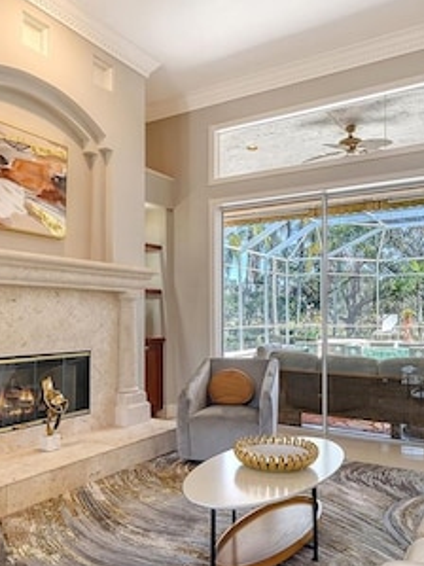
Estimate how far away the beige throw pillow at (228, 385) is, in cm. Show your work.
Endpoints: (207, 387), (255, 387)
Physical size ≈ 38.2 cm
Size in pixels = 255 - 207 = 48 px
Focal length ≈ 520 px
Depth = focal length * physical size / size in pixels = 520 * 38.2 / 48 = 413.8 cm
